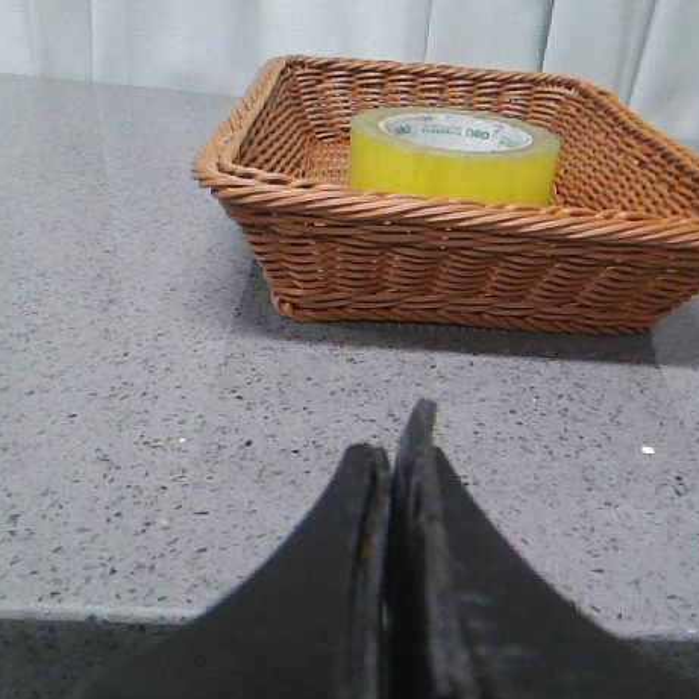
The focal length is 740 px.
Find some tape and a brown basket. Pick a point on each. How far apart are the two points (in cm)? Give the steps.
Tape: pixel (408, 150), depth ~ 35.2 cm
Brown basket: pixel (645, 223), depth ~ 27.8 cm
Difference across the image ~ 9.8 cm
Depth difference = 35.2 - 27.8 = 7.4 cm
Distance = sqrt(difference across the image**2 + depth difference**2) = sqrt(9.8**2 + 7.4**2) = 12.3 cm
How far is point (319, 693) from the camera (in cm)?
5.6
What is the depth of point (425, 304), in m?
0.314
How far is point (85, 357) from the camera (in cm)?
27.9
